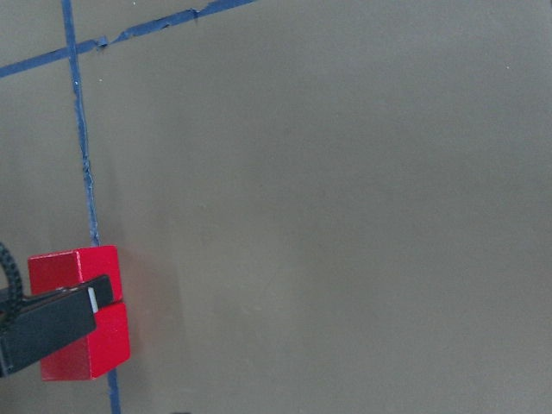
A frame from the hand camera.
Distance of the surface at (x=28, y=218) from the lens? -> approximately 38.4 centimeters
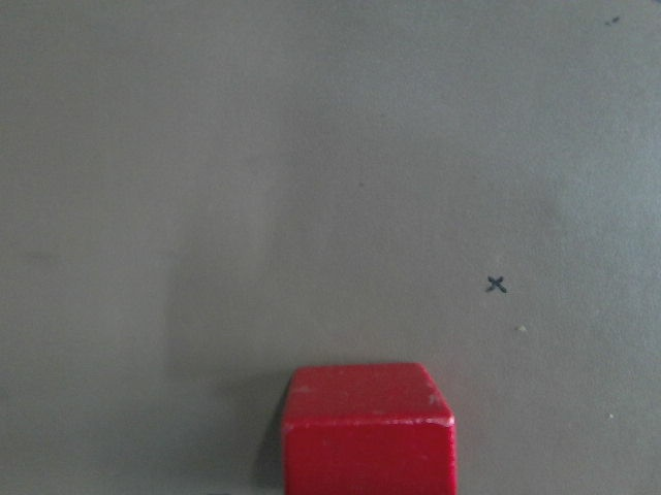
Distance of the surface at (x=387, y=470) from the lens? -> approximately 13.6 centimeters
